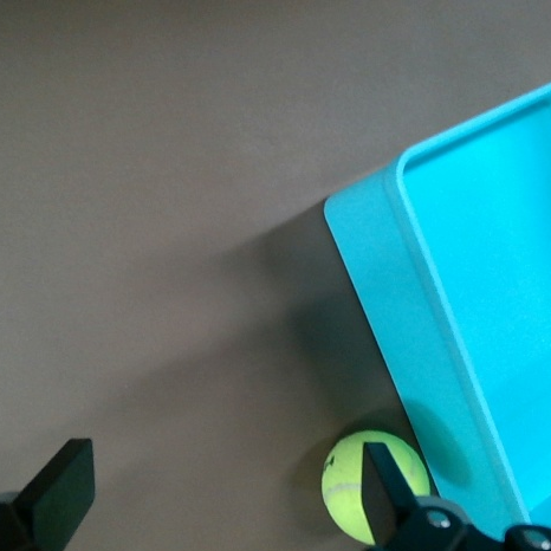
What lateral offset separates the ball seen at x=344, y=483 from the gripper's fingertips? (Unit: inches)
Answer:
Right: 2.4 in
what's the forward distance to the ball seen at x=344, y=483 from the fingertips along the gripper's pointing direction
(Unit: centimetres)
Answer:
Roughly 10.1 cm
